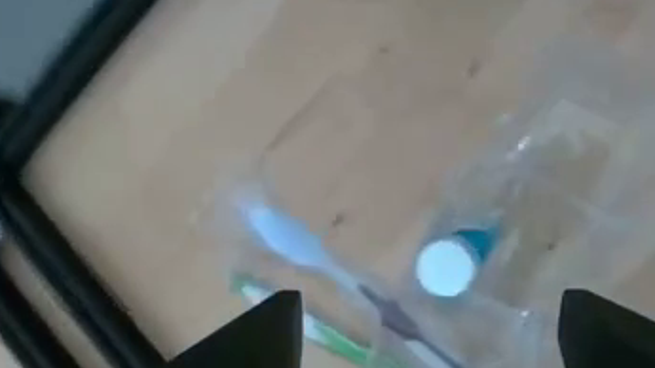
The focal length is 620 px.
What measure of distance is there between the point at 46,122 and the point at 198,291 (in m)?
0.149

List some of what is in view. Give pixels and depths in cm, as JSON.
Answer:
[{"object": "cup", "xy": [498, 253], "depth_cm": 32.5}]

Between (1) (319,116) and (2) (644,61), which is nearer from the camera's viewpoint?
(2) (644,61)

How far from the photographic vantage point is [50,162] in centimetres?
42.6

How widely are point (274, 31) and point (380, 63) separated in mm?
67

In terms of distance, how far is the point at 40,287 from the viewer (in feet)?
1.420

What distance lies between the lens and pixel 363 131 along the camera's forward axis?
34.7 centimetres

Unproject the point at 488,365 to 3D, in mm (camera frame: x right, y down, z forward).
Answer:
(89, 100, 331)

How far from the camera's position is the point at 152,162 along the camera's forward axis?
0.398 m

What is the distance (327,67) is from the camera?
352mm

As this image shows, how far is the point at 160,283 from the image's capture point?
403mm

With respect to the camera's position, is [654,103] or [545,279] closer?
[654,103]

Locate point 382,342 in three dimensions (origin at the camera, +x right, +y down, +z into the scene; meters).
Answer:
(0.032, 0.092, 0.352)

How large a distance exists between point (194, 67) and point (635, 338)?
33.8 cm

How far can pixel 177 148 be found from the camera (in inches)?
15.37

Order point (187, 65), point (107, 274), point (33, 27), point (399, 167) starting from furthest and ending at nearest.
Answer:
1. point (33, 27)
2. point (107, 274)
3. point (187, 65)
4. point (399, 167)

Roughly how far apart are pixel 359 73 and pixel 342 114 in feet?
0.083

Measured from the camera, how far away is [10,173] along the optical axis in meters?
0.415
